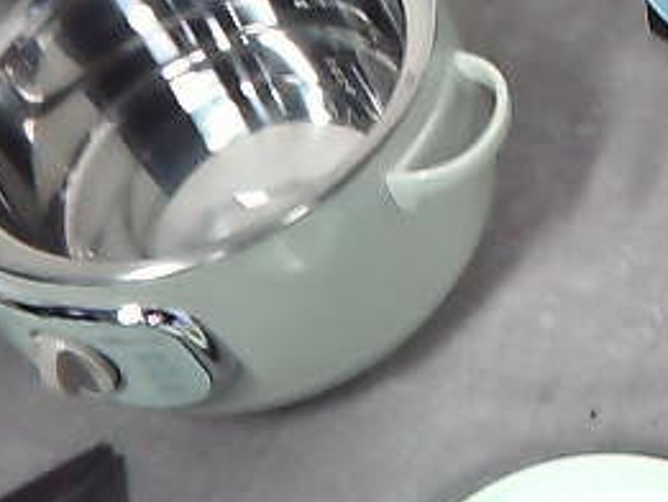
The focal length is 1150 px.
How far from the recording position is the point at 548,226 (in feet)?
1.904

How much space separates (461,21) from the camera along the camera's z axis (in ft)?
2.232

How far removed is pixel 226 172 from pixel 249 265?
19.0 centimetres

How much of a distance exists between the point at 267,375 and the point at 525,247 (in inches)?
5.88

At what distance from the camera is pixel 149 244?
2.038 feet

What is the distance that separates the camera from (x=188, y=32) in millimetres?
626

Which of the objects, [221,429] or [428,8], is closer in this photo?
[428,8]

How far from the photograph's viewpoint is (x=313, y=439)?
55.6cm

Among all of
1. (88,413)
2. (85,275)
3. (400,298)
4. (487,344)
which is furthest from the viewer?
(88,413)

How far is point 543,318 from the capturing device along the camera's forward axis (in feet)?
1.811

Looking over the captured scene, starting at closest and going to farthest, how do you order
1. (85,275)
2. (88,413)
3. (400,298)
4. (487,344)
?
(85,275), (400,298), (487,344), (88,413)

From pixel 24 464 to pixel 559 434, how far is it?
0.261 metres

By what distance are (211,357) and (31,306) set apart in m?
0.074

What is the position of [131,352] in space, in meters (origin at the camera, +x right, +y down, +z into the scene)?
(-0.080, 0.041, 0.495)

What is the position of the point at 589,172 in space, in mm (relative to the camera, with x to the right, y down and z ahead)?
(132, -40, 591)

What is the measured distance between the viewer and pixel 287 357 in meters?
0.508

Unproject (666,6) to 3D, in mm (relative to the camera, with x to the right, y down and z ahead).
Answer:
(163, -121, 550)

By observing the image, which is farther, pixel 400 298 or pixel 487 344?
pixel 487 344

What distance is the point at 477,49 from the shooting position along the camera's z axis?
663 mm

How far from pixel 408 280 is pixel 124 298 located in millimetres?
119

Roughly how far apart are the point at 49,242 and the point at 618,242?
0.891ft

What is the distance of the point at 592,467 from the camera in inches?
18.97

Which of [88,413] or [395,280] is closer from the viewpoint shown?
[395,280]
